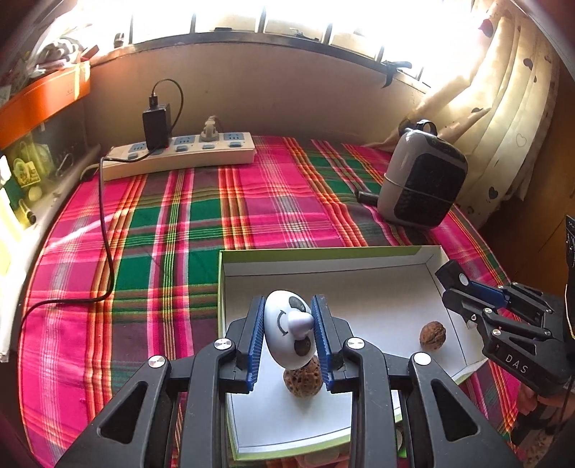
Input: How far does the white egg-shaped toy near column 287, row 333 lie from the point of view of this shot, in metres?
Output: Roughly 0.099 metres.
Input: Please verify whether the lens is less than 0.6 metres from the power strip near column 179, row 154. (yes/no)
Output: Yes
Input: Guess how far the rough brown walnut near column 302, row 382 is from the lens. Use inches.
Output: Somewhere near 4.6 inches.
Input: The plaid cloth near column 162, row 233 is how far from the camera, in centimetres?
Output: Around 20.5 centimetres.
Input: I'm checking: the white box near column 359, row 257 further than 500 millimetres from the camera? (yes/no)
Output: No
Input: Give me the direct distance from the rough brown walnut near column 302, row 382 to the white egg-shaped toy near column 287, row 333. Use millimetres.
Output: Roughly 49 millimetres in a straight line.
